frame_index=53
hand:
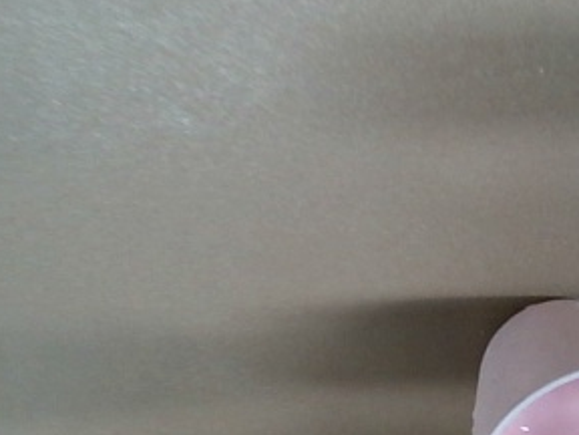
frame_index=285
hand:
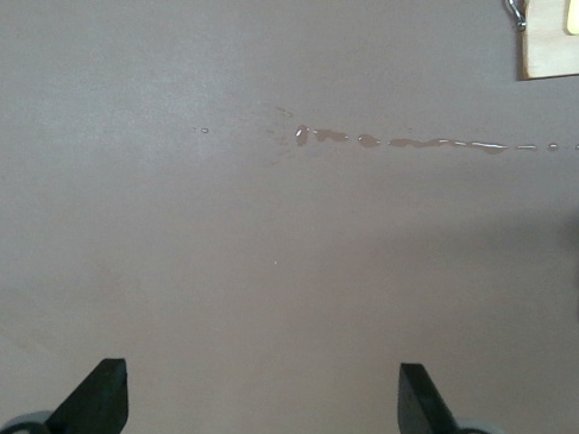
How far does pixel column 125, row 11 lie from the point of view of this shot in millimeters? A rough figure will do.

approx. 581 millimeters

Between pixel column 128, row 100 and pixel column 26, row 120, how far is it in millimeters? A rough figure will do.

approx. 144 millimeters

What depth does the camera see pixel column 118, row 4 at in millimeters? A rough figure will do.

approx. 580 millimeters

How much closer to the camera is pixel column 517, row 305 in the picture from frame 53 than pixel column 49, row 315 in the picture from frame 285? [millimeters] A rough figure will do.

406 millimeters

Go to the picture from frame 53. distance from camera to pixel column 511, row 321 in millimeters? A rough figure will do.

approx. 259 millimeters

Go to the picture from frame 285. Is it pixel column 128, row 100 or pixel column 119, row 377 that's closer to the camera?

pixel column 119, row 377

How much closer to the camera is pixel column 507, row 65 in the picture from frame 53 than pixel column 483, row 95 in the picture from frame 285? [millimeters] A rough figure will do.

330 millimeters

